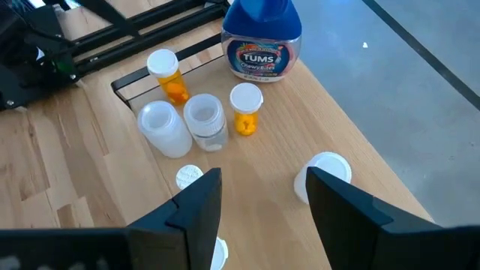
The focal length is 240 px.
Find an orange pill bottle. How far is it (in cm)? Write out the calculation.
Pixel: (245, 94)
Edge pixels: (234, 111), (260, 106)
Size in the image = sqrt((260 - 234)**2 + (111 - 106)**2) = 26 px
Actual size ~ 2.2 cm
Depth = focal length * actual size / size in the image = 240 * 2.2 / 26 = 20.3 cm
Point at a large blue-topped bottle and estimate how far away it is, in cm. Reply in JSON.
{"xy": [262, 25], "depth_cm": 20.0}
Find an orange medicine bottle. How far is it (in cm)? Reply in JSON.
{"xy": [162, 61], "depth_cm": 21.5}
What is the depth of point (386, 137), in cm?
132.1
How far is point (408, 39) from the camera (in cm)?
157.9
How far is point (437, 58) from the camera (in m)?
1.52
